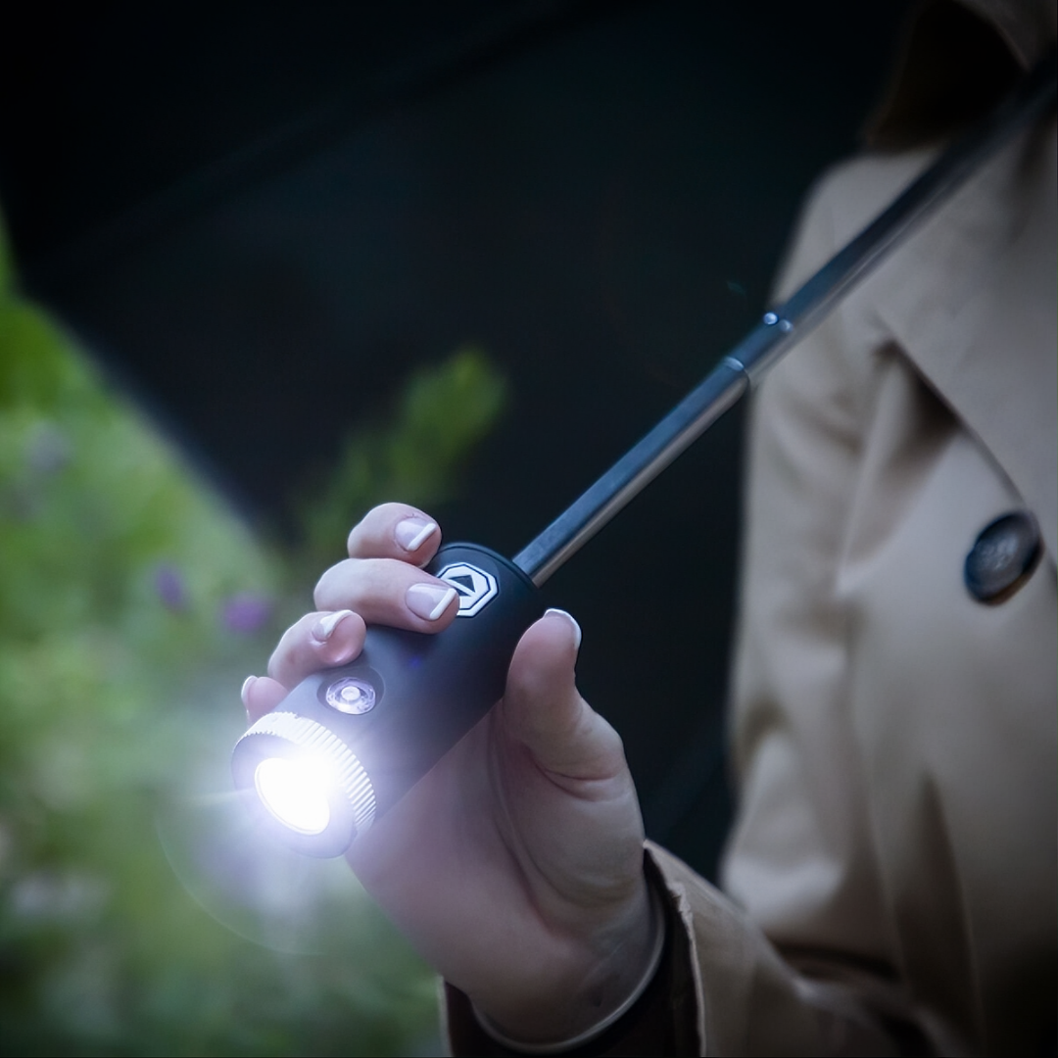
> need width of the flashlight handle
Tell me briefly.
From the image, the width of the flashlight handle is estimated at 4.2 cm.
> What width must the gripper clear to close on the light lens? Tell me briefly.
From the image, the width of the light lens is estimated at 2.8 cm.
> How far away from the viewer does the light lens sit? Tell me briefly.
The camera is separated from the light lens by 52.6 cm.
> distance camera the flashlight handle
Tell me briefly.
The flashlight handle has a depth from the camera of 52.3 cm.
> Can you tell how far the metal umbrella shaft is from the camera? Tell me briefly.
The depth of the metal umbrella shaft is 64.0 cm.
